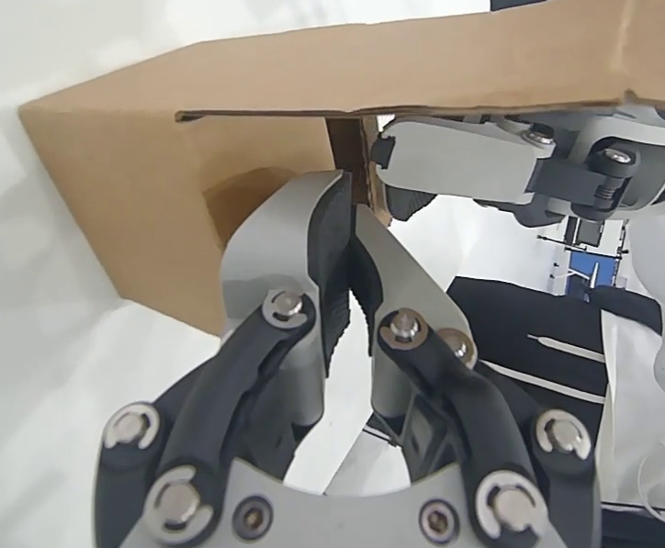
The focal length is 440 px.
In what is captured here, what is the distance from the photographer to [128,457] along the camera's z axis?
0.249ft

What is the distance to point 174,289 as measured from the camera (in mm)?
146

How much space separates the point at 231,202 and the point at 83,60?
0.274 ft

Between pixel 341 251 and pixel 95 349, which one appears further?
pixel 95 349

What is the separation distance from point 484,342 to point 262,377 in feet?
2.597

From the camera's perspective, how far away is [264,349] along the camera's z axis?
8.7 cm

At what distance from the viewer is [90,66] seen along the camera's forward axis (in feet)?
0.472

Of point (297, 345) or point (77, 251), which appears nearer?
point (297, 345)

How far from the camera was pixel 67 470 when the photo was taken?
174 mm

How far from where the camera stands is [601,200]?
5.90 inches

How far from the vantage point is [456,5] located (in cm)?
37.9

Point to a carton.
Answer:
[414,61]

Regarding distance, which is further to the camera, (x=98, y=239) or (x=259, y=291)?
(x=98, y=239)

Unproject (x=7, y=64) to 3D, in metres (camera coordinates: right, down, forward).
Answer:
(-0.099, -0.063, 0.124)

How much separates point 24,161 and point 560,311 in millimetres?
837

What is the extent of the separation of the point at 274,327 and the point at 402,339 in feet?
0.084

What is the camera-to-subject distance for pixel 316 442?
33.8 centimetres

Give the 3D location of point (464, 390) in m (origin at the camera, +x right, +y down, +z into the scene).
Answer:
(0.023, 0.021, 0.080)
